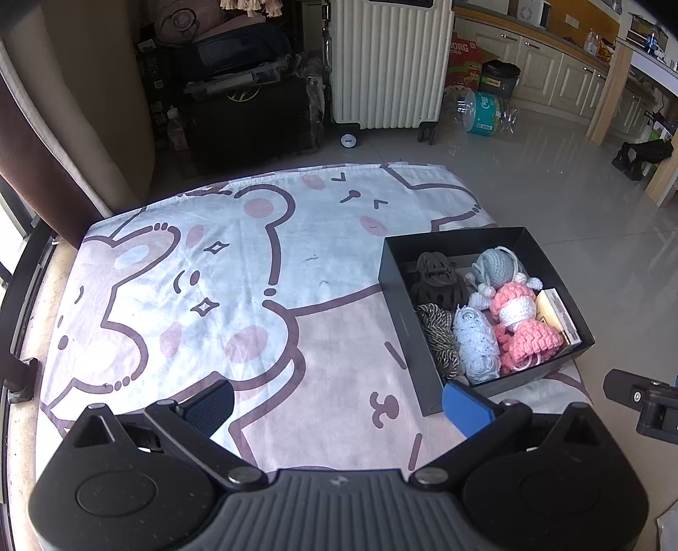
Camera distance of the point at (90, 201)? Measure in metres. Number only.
0.424
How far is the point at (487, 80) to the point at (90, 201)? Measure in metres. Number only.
1.444
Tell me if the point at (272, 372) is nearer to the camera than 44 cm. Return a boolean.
True
